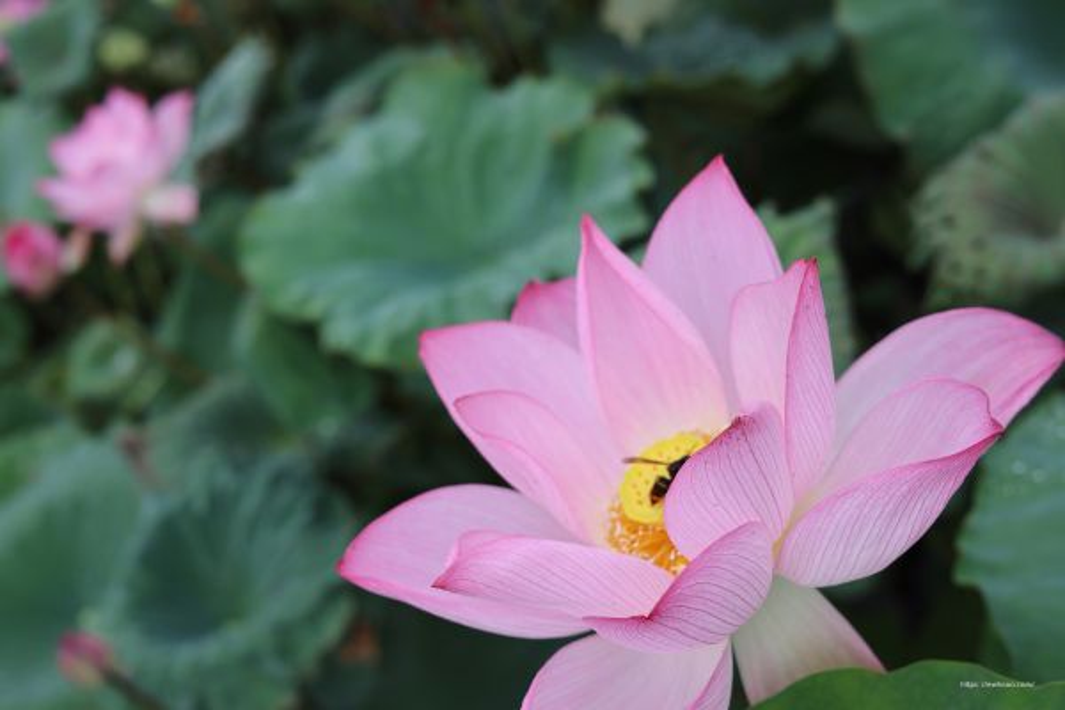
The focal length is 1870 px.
<question>How far from the camera would you say the spot at (362, 570) is, in cm?</question>
<answer>About 53.5 cm.</answer>
<question>camera to the pink petal at (428, 549) distance pls
(Unit: cm)</question>
<answer>54.7 cm.</answer>
<question>how far is the yellow seed pod at (652, 473) from the flower center at (650, 501) in real life
(Unit: cm)</question>
<answer>roughly 1.2 cm</answer>
<question>Could you check if the yellow seed pod is closer to the camera than 100 cm? Reply YES or NO.</question>
<answer>YES.</answer>
<question>Could you estimate how far the flower center is from the camera, in cm?</question>
<answer>56.7 cm.</answer>
<question>what depth is the spot at (915, 405) at
(Unit: cm)</question>
<answer>It's 50.9 cm away.</answer>
<question>How far into the scene is the spot at (815, 231), counting from the camera, in cm?</question>
<answer>I'd say 71.7 cm.</answer>
<question>Would you say the spot at (1019, 533) sits under 50 cm away from the camera? Reply YES or NO.</question>
<answer>NO.</answer>
